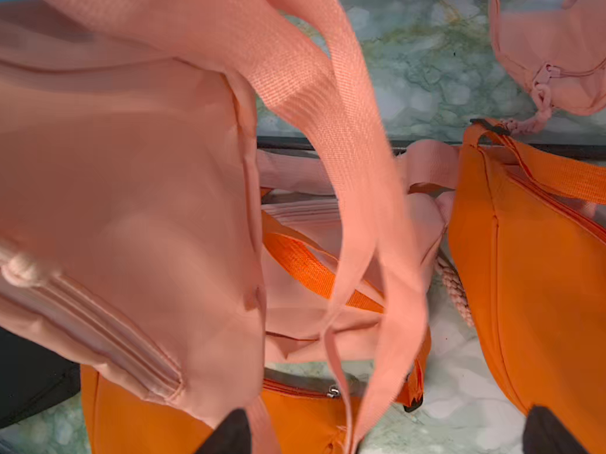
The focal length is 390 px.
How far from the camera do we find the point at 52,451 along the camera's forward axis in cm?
51.3

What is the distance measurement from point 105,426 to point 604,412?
448 millimetres

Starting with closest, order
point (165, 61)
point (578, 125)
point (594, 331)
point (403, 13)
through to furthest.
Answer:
point (165, 61)
point (594, 331)
point (578, 125)
point (403, 13)

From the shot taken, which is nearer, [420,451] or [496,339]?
[496,339]

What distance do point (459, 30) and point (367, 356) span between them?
0.328 meters

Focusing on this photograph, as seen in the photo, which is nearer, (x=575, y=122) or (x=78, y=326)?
(x=78, y=326)

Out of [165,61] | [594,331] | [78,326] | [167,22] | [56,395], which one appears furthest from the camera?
[56,395]

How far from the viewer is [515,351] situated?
262 millimetres

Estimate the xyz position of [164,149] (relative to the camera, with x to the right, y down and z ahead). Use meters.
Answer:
(-0.048, -0.027, 0.153)

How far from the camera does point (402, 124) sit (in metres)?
0.399

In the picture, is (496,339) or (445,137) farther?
(445,137)

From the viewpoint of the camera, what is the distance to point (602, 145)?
0.996ft

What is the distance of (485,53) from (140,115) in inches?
14.31

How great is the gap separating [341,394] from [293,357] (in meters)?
0.061

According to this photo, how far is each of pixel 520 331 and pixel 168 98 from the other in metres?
0.259

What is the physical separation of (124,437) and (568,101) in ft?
1.641

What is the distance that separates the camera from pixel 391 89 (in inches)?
16.23

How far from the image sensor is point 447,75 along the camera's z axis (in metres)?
0.388

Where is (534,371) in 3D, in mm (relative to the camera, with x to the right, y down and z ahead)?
(166, 97, 258)

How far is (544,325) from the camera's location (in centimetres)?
26.0

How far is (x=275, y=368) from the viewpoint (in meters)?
0.401

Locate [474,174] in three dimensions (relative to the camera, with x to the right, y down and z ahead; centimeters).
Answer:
(12.5, -3.5, 26.4)

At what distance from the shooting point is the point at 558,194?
26.3cm
